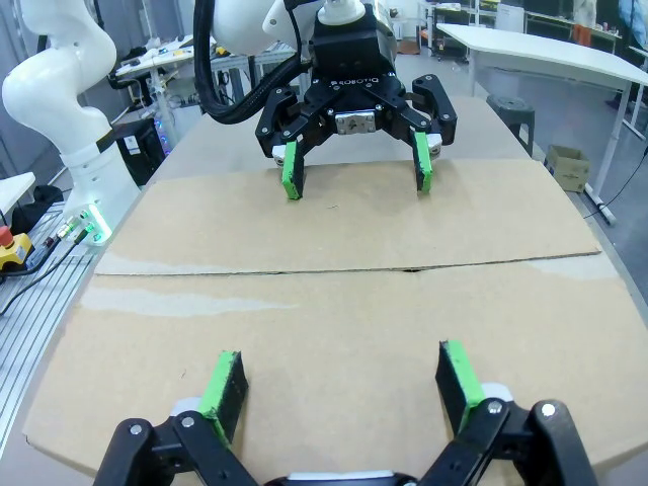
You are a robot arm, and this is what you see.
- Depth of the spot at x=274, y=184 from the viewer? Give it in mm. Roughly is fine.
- 292 millimeters
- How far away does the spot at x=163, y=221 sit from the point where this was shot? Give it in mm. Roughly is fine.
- 274 millimeters
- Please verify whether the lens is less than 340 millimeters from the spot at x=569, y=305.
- yes
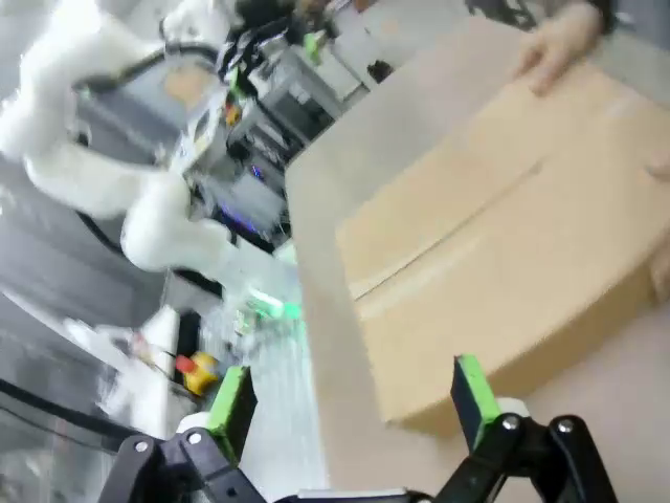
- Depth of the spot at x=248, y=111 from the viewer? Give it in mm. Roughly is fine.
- 1902 millimeters
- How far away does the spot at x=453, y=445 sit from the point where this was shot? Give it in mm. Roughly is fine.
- 322 millimeters
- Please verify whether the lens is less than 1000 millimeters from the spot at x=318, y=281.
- yes
